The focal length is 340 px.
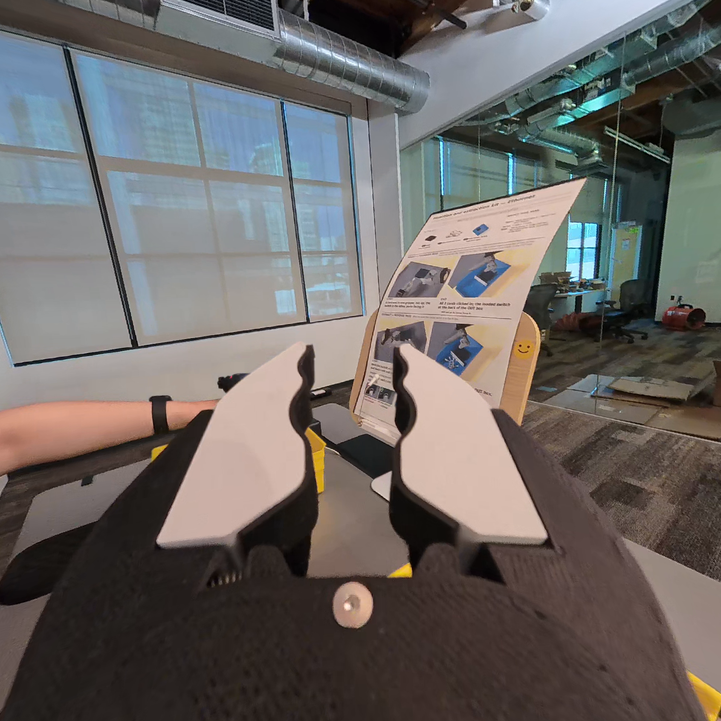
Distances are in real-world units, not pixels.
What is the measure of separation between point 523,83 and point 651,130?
392.2cm

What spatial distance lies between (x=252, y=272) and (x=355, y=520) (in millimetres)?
3017

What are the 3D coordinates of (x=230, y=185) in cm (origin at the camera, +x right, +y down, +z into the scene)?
(-113.8, -151.3, 301.2)

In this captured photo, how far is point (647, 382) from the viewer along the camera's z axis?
3017mm

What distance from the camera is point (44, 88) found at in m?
2.257

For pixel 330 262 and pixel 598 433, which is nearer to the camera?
pixel 598 433

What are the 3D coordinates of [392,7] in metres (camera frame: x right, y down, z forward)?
(0.270, -3.060, 3.060)

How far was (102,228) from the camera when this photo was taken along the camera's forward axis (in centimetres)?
252.1

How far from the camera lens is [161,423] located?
0.583 meters

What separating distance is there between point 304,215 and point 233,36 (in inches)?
56.62

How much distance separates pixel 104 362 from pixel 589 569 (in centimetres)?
318.2

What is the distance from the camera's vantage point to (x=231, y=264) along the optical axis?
3.088 metres

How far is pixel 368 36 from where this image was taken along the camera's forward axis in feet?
10.489

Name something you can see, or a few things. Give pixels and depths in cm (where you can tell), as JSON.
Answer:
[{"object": "wooden stand", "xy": [522, 372], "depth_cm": 42.2}, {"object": "grey table", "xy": [356, 528], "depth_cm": 55.8}, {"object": "yellow bin", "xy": [316, 466]}]

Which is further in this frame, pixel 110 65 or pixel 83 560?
pixel 110 65

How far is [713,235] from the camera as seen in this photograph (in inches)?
197.10

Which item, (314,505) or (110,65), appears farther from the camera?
(110,65)

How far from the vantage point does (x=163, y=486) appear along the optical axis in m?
0.072
